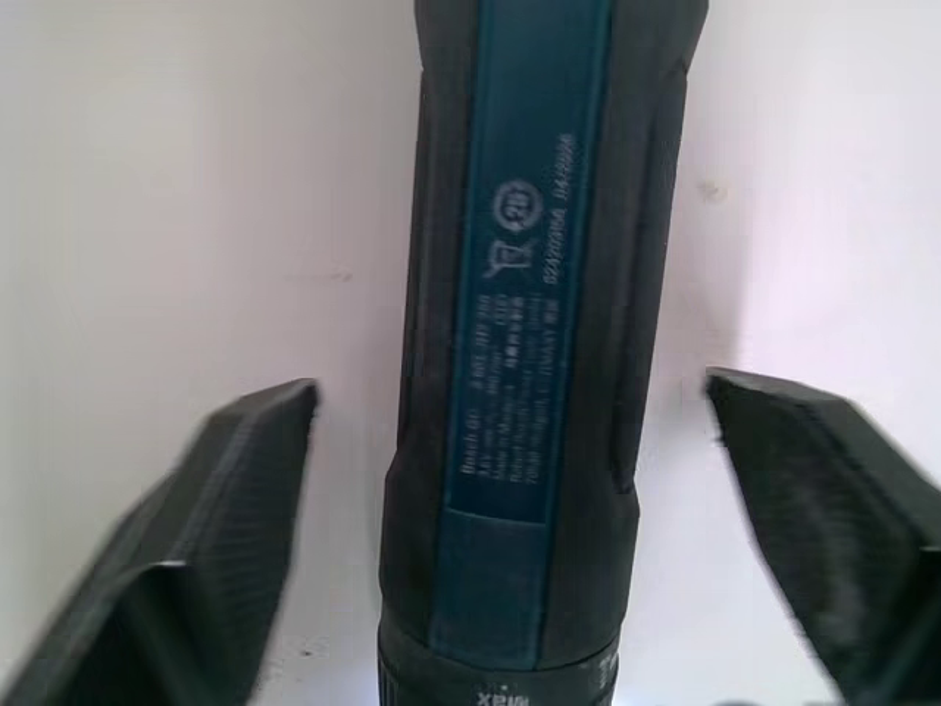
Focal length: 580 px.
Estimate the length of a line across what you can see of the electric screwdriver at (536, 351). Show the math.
Real span ≈ 3.4 cm
Endpoints: (405, 343), (650, 359)
Span in pixels = √((650 − 405)² + (359 − 343)²) = 246 px
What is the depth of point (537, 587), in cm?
7.7
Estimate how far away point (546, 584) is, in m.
0.078
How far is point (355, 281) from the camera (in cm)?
10.3
